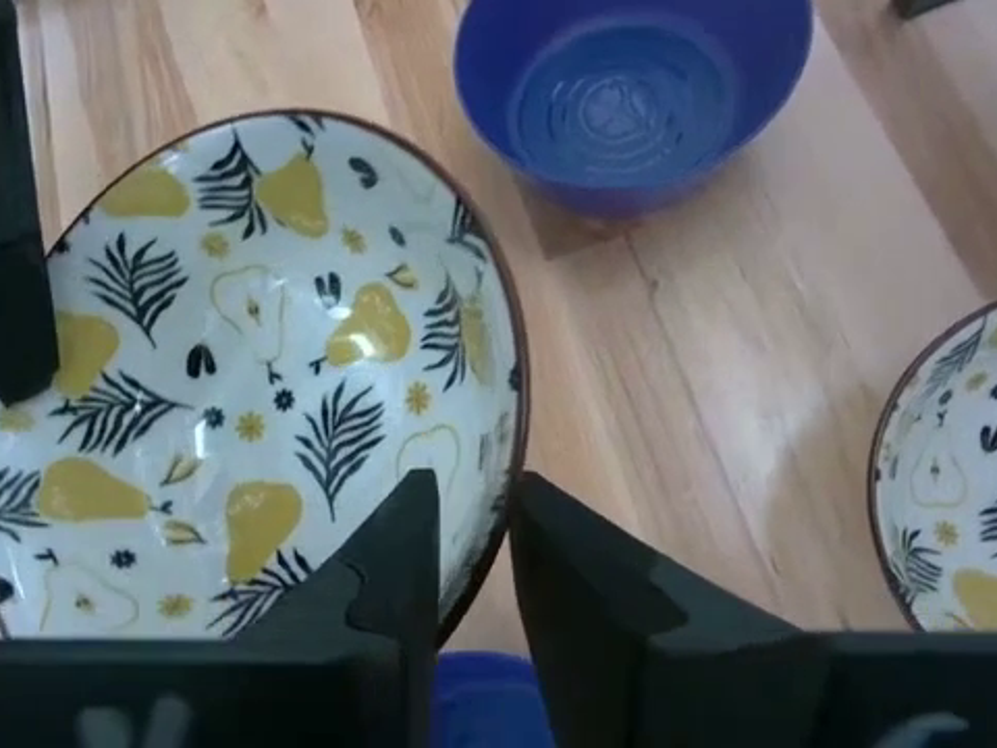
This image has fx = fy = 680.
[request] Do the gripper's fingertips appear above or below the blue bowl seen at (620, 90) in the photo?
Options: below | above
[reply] below
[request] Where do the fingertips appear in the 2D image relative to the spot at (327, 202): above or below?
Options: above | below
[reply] below
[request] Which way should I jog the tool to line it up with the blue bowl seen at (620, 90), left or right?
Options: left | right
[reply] right
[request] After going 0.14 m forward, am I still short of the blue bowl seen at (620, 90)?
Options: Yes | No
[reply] Yes
